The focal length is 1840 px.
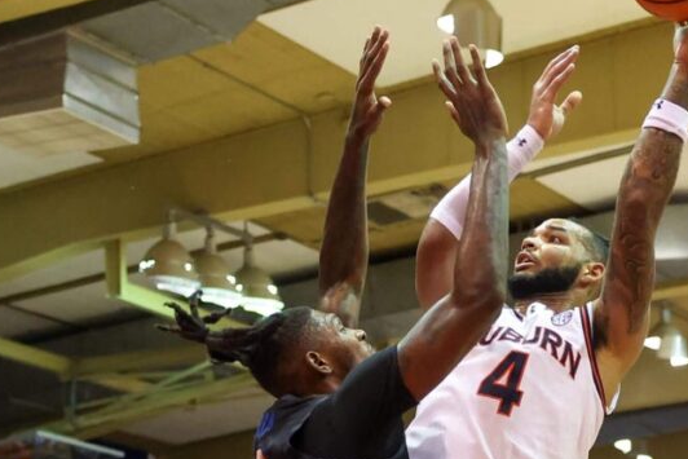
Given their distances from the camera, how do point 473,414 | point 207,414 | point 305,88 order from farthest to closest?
point 207,414 → point 305,88 → point 473,414

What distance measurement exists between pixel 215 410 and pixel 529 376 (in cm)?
2135

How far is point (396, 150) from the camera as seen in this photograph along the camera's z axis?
49.0 feet

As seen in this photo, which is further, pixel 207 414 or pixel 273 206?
pixel 207 414

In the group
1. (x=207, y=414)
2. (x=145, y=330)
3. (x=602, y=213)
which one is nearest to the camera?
(x=602, y=213)

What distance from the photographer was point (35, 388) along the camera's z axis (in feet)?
72.4

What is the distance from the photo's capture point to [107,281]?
640 inches

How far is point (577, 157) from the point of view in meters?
16.2

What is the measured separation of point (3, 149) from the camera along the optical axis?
15844 mm

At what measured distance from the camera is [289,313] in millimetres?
4817

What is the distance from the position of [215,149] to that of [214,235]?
0.85m

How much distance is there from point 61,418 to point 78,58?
10.7 m

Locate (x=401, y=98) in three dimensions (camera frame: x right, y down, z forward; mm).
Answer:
(471, -1066, 15099)

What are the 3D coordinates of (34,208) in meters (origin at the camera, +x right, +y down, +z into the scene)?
(-2.79, -0.18, 16.81)

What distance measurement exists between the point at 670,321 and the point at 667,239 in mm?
2860

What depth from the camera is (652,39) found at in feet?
45.8

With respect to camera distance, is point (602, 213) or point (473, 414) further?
point (602, 213)

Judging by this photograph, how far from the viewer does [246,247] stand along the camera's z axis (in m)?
16.7

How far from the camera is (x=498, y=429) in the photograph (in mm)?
5031

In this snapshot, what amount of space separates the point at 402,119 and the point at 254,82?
1235 mm

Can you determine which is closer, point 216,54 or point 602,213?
point 216,54

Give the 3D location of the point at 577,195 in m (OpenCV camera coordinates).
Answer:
(2.24, -0.32, 17.64)

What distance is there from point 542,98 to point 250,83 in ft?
31.7
